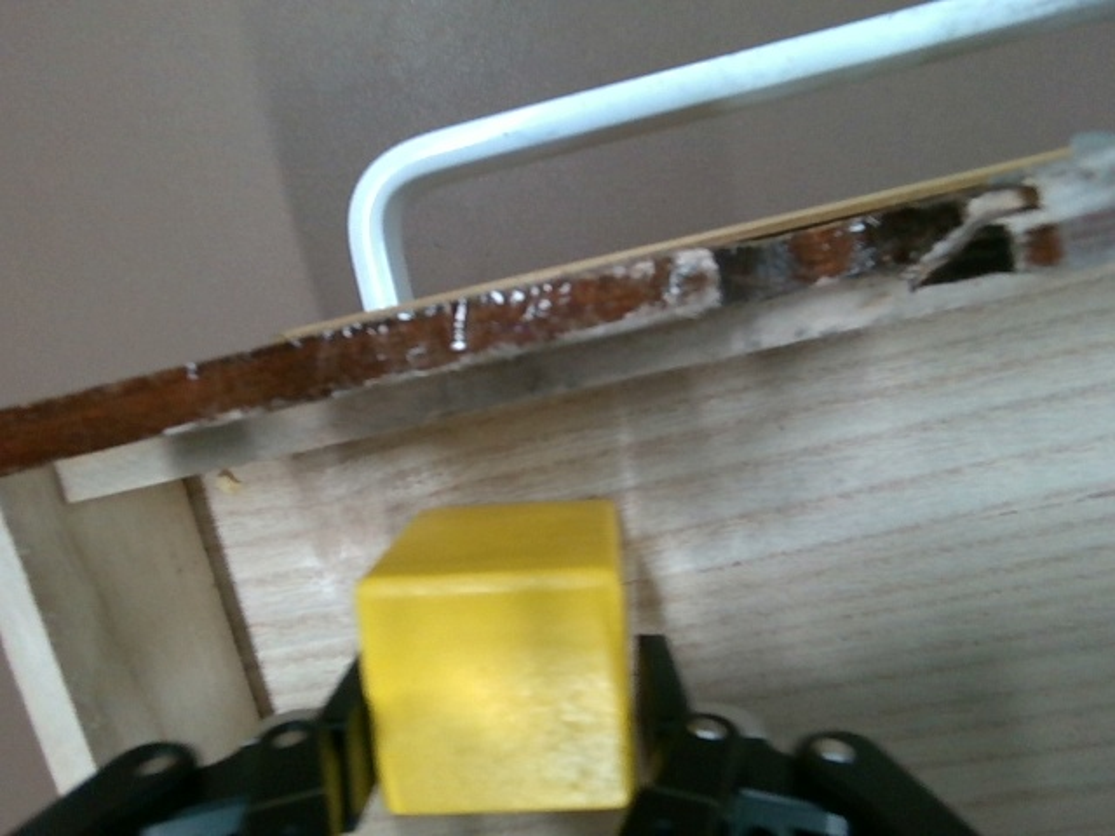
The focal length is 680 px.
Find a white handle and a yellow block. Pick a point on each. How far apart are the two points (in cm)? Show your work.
White handle: at (950, 26), depth ~ 11.5 cm
Yellow block: at (493, 622), depth ~ 12.2 cm
Difference across the image ~ 13.1 cm
Depth difference = 12.2 - 11.5 = 0.7 cm
Total distance = sqrt(difference across the image**2 + depth difference**2) = sqrt(13.1**2 + 0.7**2) = 13.1 cm
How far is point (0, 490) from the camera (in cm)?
12.1
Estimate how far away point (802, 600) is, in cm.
17.1
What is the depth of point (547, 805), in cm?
12.5
